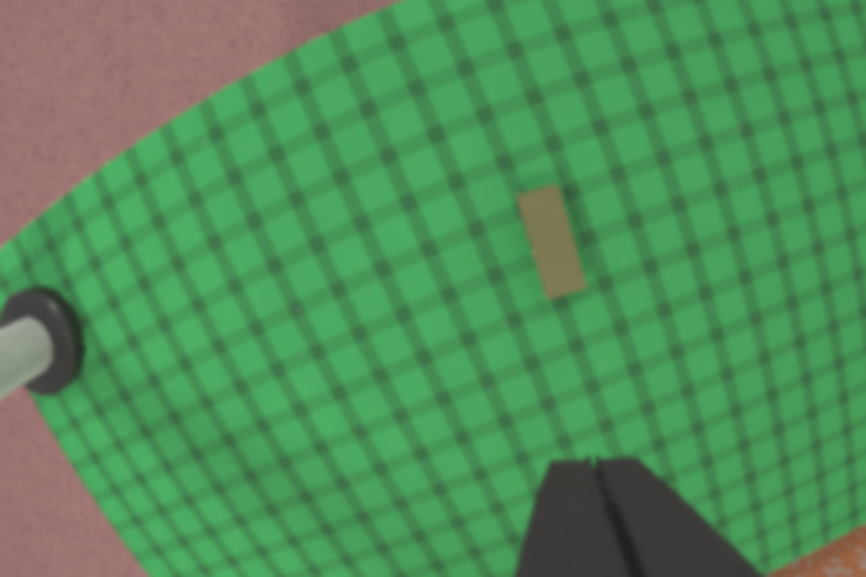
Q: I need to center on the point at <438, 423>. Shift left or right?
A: That's left.
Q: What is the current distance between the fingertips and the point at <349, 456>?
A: Something like 35.1cm.
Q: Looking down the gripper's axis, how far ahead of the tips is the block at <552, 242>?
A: Approx. 28.2cm.
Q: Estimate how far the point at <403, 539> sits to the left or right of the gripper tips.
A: Something like 9.0cm left.
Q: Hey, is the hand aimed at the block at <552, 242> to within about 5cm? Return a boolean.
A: True
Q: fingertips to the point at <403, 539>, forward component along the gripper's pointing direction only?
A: About 28.6cm.
